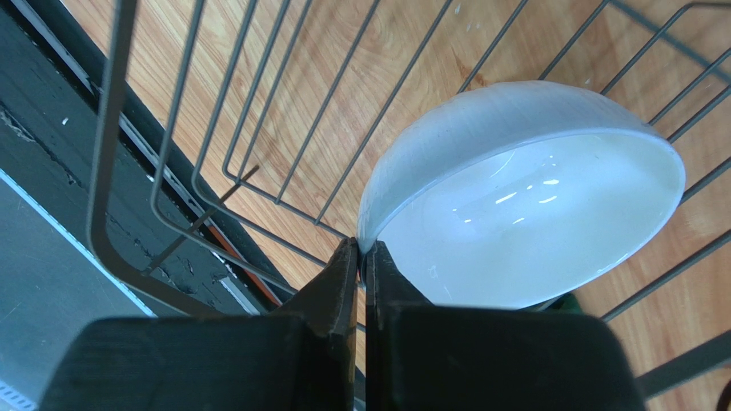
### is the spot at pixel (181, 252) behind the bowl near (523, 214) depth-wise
yes

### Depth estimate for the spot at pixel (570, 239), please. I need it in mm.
roughly 173 mm

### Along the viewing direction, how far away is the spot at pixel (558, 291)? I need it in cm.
roughly 17.6 cm

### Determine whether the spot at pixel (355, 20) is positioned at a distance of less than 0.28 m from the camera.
yes

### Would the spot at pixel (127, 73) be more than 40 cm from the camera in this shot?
no

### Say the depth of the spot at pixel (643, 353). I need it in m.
roughly 0.294 m

